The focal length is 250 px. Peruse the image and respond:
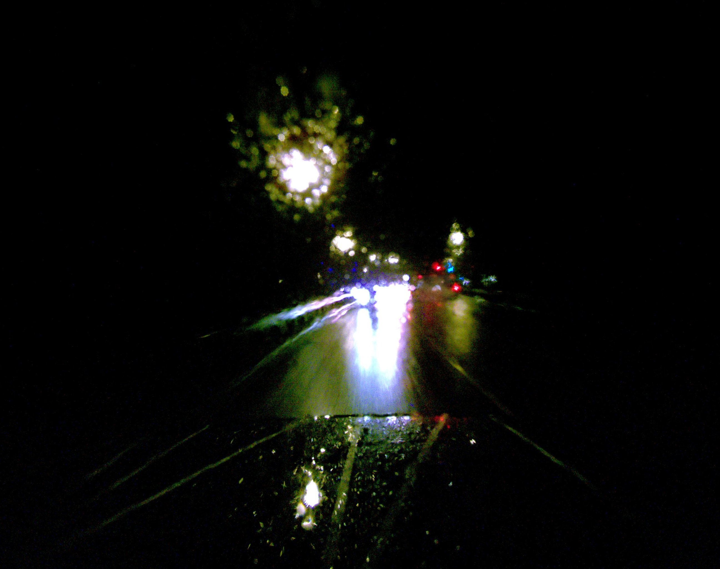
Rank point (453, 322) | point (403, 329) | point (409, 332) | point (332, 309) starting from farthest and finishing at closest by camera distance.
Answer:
point (332, 309) > point (453, 322) > point (403, 329) > point (409, 332)

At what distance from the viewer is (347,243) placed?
4136 cm

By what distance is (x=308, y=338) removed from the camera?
8.02 m

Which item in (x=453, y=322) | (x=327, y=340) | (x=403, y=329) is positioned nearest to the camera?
(x=327, y=340)

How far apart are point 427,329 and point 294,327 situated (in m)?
4.96

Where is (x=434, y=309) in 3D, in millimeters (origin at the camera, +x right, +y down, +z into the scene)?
(4202, 1296, 14606)

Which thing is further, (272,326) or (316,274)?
(316,274)

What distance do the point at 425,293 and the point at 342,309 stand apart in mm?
6282

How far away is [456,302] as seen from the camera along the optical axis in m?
22.6

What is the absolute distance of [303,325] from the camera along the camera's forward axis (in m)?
10.2

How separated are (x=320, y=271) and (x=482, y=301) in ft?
56.9

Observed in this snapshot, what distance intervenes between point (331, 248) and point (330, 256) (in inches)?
87.9

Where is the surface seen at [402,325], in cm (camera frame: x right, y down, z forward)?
(160, 147, 981)

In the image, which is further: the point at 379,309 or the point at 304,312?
the point at 379,309

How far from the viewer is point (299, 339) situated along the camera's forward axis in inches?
303

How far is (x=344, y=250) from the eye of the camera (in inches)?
1630

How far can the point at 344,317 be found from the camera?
1282cm

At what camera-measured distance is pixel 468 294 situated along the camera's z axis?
1049 inches

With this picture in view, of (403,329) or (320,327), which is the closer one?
(403,329)

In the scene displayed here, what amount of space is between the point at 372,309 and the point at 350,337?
8928mm

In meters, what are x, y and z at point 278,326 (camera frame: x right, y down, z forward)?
(-2.43, 1.15, 7.42)

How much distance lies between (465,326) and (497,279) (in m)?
38.0

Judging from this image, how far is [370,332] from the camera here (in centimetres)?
874
